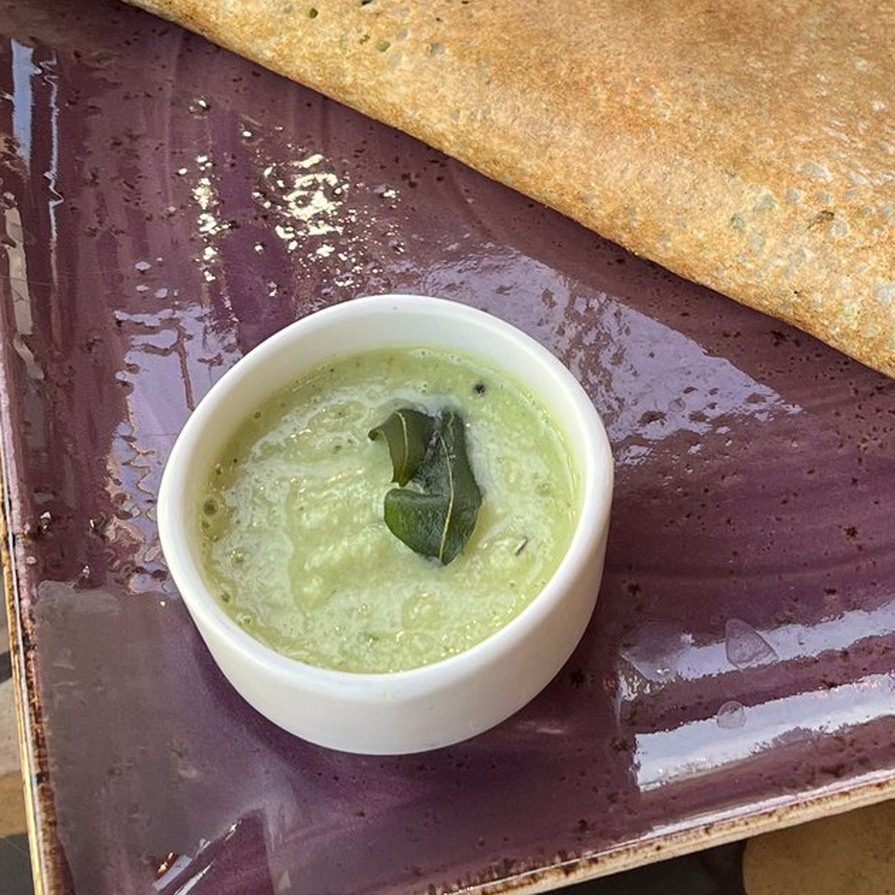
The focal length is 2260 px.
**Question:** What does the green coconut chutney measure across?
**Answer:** 6.2 cm

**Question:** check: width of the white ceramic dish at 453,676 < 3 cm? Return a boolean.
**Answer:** False

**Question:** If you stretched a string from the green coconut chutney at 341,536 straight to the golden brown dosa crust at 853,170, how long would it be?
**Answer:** 12.0 cm

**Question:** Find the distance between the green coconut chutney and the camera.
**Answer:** 36.6 cm

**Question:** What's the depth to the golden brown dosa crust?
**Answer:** 42.2 cm

